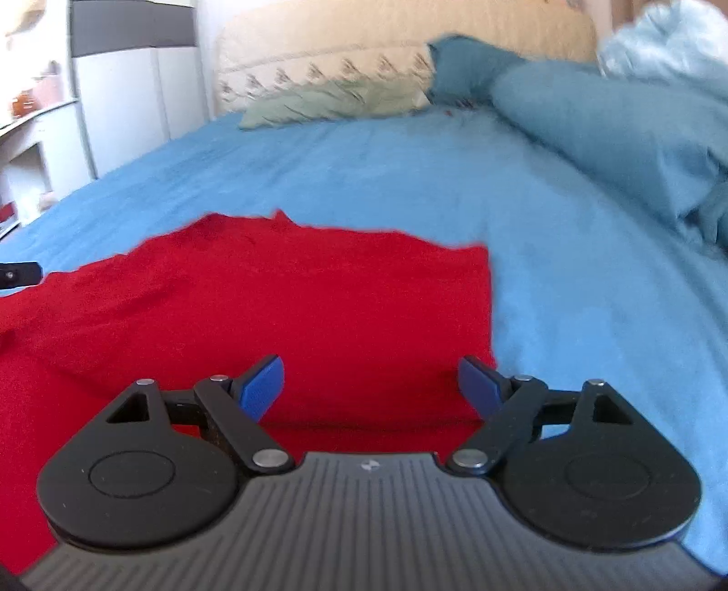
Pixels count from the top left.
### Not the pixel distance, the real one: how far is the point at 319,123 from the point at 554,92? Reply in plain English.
roughly 69.2cm

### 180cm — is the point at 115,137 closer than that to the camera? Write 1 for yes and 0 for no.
1

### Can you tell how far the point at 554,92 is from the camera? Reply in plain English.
It's roughly 49.3cm from the lens.

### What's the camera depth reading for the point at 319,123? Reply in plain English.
94.1cm, roughly.

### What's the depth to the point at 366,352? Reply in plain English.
Estimated at 16.0cm.

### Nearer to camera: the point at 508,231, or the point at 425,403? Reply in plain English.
That's the point at 425,403.

